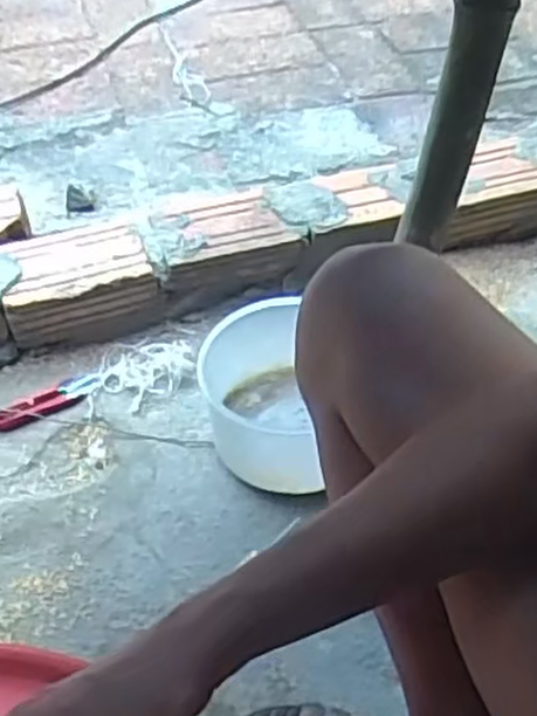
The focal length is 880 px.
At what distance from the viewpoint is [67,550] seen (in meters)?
0.807

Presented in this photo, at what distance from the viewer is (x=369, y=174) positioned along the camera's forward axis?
107.8 centimetres

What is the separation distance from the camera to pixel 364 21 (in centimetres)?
148.2

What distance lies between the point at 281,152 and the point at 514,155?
318 mm

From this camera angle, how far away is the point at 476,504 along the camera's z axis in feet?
1.292

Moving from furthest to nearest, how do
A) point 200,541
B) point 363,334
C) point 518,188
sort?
point 518,188
point 200,541
point 363,334

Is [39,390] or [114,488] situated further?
[39,390]

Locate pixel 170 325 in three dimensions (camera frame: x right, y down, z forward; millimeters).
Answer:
(-112, -36, 1004)

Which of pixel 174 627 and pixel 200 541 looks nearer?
pixel 174 627

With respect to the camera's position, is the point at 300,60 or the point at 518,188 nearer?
the point at 518,188

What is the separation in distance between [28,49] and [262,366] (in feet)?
2.656

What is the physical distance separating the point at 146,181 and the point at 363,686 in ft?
2.401

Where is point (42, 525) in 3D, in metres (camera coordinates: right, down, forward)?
(-0.214, 0.160, 0.826)

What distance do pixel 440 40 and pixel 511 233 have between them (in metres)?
0.484

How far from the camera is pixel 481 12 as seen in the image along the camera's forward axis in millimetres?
768

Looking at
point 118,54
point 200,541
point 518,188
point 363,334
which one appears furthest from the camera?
point 118,54

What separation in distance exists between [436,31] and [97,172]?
62.8 centimetres

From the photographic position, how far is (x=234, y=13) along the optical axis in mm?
1513

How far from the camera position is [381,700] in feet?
2.299

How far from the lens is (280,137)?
125.6 centimetres

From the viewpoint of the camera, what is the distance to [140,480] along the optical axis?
0.859 meters

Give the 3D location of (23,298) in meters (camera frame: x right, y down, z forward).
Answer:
(-0.261, -0.062, 0.937)

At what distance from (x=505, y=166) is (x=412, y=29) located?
482mm
